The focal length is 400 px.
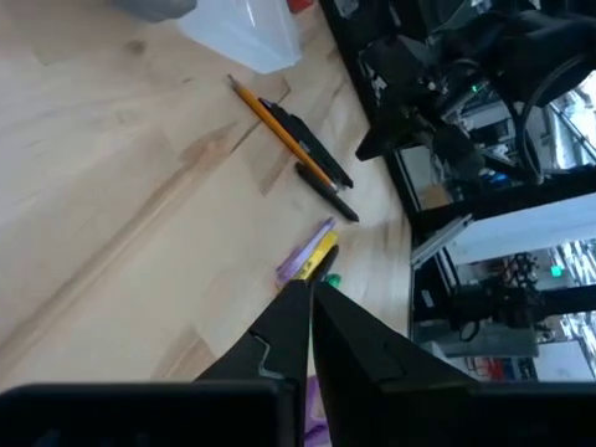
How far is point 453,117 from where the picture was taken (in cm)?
40.7

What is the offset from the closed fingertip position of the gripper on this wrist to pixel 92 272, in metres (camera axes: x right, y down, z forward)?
(-0.089, 0.000, 0.052)

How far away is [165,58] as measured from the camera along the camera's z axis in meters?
0.239

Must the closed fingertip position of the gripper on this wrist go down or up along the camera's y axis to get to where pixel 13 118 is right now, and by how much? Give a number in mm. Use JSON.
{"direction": "up", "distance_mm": 61}

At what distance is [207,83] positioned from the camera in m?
0.274

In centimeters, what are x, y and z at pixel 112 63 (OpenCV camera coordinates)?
(-9.5, -8.2, 20.0)

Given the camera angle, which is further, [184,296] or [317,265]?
[317,265]

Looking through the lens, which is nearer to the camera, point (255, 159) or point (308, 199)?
point (255, 159)

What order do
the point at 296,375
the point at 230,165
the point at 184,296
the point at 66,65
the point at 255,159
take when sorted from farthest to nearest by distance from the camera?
the point at 255,159 → the point at 230,165 → the point at 184,296 → the point at 66,65 → the point at 296,375

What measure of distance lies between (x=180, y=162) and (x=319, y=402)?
0.642 feet

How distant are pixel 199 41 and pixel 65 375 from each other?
223 mm

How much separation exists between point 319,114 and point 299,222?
0.187 meters

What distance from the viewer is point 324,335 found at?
0.085 meters

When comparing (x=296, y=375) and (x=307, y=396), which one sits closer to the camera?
(x=296, y=375)

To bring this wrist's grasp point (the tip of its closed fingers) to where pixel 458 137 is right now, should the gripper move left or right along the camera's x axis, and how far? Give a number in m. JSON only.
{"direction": "right", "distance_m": 0.148}

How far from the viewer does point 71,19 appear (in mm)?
183

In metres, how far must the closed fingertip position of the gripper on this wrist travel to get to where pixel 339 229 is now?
0.330

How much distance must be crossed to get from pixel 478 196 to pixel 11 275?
75.8 centimetres

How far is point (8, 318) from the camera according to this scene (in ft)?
0.423

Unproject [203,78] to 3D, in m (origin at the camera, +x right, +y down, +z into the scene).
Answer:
(-0.065, -0.098, 0.269)

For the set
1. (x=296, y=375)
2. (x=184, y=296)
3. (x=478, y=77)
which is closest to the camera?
(x=296, y=375)

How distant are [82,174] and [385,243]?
0.485 meters

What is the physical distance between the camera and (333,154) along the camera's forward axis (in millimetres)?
485

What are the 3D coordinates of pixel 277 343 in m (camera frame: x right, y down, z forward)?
(-0.004, 0.021, 0.069)

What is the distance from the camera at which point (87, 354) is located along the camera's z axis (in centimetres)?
15.1

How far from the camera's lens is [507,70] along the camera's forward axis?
37.4 centimetres

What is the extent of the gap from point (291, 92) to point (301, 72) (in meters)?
0.061
